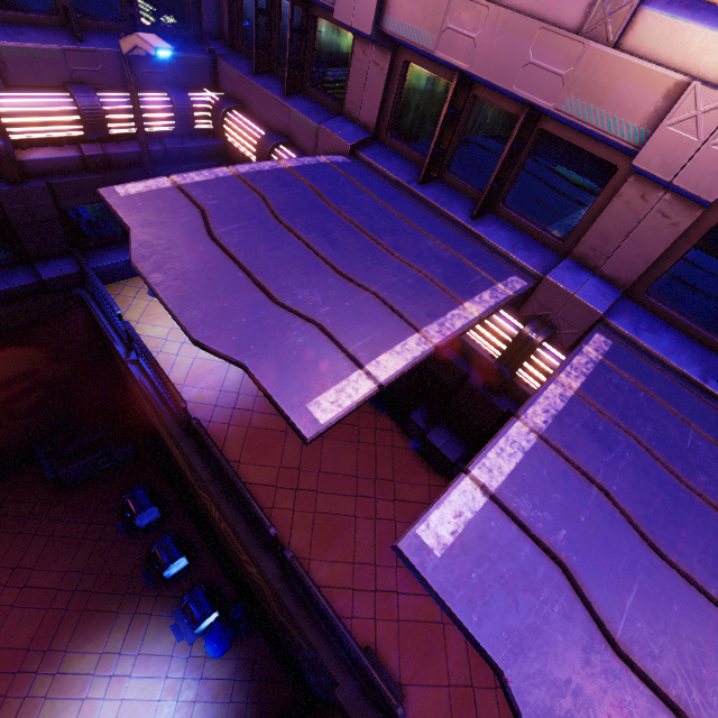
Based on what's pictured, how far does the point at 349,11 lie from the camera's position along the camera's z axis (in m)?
5.43

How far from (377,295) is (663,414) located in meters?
3.34

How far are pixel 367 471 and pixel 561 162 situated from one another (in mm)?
6904

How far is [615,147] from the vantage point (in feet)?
14.1

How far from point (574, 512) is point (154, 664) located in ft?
39.7

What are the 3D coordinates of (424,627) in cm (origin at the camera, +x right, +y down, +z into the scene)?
(123, 502, 671)

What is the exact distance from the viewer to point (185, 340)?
9.65 metres

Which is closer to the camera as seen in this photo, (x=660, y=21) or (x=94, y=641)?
(x=660, y=21)

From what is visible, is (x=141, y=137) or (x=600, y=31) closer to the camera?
(x=600, y=31)

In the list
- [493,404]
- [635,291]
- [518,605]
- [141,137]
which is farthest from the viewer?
[141,137]

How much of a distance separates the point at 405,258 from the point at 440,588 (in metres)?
3.63

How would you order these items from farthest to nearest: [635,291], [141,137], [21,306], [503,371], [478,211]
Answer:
[21,306]
[141,137]
[503,371]
[478,211]
[635,291]

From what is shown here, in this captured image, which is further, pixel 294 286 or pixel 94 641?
pixel 94 641

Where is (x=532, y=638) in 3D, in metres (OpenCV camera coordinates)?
(1.11, 1.78, 2.29)

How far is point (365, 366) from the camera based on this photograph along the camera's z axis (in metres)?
3.38

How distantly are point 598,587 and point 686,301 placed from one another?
4100mm

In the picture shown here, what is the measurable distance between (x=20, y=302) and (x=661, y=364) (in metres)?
13.1

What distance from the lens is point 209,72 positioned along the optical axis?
8508 millimetres

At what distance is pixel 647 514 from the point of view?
300cm

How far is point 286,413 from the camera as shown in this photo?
2943mm

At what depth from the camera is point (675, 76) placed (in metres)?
3.48

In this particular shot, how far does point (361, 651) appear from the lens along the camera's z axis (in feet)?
16.5

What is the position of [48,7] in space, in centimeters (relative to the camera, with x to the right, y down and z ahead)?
(-580, -657, 671)
